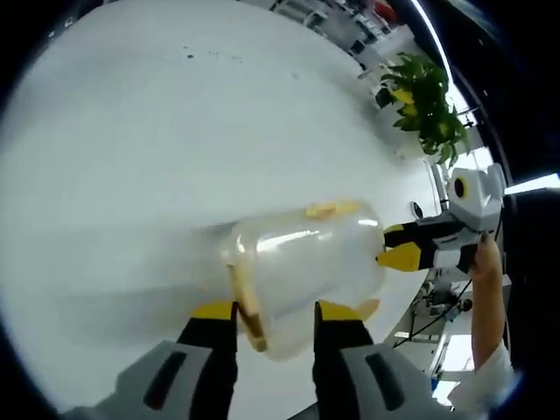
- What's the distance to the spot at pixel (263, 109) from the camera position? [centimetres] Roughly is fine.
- 24 cm.
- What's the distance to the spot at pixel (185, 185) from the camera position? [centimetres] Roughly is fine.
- 16 cm.
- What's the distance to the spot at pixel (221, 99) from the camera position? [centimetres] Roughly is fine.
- 20 cm.
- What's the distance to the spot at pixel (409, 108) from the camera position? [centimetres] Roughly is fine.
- 32 cm.
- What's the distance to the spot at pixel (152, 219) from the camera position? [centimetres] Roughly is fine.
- 14 cm.
